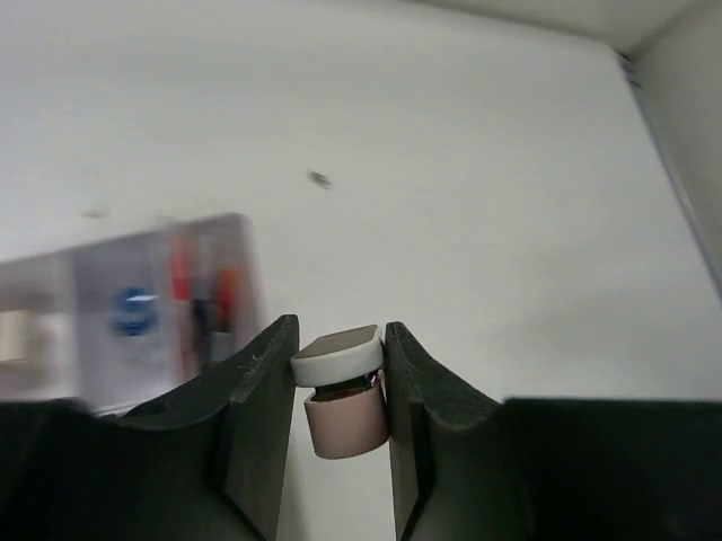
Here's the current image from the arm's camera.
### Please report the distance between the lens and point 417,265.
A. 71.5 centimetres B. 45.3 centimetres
B. 45.3 centimetres

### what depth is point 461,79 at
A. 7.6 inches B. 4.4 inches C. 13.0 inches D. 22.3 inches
D. 22.3 inches

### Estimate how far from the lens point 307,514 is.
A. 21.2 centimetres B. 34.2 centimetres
B. 34.2 centimetres

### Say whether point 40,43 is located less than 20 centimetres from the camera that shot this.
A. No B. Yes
A. No

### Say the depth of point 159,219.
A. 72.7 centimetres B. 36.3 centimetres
B. 36.3 centimetres

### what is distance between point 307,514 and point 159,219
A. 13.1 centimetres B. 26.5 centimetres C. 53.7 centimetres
B. 26.5 centimetres

